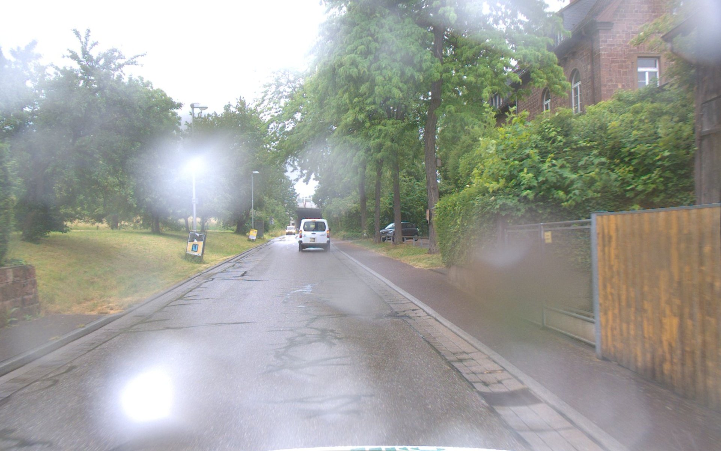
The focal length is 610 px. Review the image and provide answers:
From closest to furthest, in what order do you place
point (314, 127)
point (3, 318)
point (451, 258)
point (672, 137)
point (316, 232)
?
point (3, 318), point (672, 137), point (451, 258), point (316, 232), point (314, 127)

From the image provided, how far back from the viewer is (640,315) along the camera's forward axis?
6003mm

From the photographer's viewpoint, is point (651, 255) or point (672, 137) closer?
point (651, 255)

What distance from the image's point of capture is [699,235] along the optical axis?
4977mm

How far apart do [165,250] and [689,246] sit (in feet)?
74.0

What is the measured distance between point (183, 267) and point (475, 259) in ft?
44.1

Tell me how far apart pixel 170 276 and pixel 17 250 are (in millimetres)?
7909

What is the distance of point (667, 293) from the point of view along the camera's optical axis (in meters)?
5.44

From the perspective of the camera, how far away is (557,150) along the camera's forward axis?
10829 millimetres

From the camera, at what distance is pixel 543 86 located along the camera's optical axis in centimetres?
1855

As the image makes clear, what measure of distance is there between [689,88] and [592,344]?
5.63 m

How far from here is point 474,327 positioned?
8923 mm

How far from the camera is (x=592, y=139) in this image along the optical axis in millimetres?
11132

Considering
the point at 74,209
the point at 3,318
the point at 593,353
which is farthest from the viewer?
the point at 74,209

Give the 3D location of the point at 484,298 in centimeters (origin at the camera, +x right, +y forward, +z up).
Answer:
(227, 1164, -140)

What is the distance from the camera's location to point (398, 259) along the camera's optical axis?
79.1 ft

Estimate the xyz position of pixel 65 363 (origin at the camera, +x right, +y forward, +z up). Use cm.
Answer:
(-377, 760, -168)

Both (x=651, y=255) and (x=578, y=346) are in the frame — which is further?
(x=578, y=346)

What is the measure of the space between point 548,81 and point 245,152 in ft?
143

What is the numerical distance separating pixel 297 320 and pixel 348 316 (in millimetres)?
874

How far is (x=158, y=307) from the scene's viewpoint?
12.3 m

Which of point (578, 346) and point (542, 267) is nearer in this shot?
point (578, 346)

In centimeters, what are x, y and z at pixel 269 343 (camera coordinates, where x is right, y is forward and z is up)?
(-126, 788, -151)
